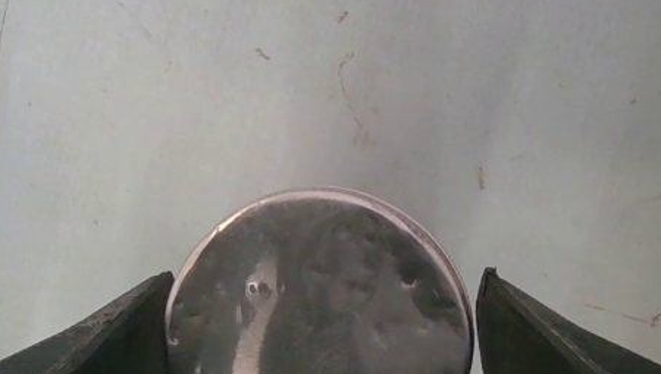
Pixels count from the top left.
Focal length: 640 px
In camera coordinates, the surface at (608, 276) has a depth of 10 in.
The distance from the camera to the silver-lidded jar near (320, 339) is 4 in.
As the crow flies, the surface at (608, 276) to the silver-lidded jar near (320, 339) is 7 in.
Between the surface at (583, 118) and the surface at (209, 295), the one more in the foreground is the surface at (209, 295).
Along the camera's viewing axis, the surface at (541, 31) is 10 in out.
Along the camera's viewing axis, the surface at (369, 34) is 11 in out.
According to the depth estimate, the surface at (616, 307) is 10 in from the camera.
